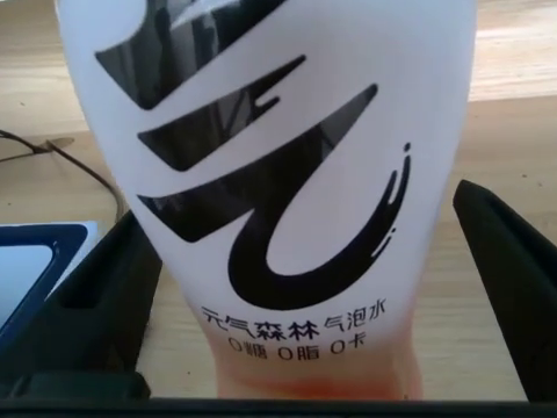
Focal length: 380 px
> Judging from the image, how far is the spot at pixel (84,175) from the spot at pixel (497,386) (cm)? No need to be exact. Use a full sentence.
The distance separating the spot at pixel (84,175) and the spot at pixel (497,386) is roughly 39 centimetres.
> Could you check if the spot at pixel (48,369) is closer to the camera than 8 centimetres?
Yep.
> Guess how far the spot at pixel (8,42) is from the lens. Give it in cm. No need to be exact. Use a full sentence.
Looking through the camera, the spot at pixel (8,42) is about 44 centimetres away.
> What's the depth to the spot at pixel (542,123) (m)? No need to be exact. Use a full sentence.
The camera is separated from the spot at pixel (542,123) by 0.35 metres.
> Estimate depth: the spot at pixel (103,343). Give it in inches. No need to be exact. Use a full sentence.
From where the picture was taken, the spot at pixel (103,343) is about 3 inches away.
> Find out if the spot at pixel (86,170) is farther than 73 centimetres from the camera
Nope.
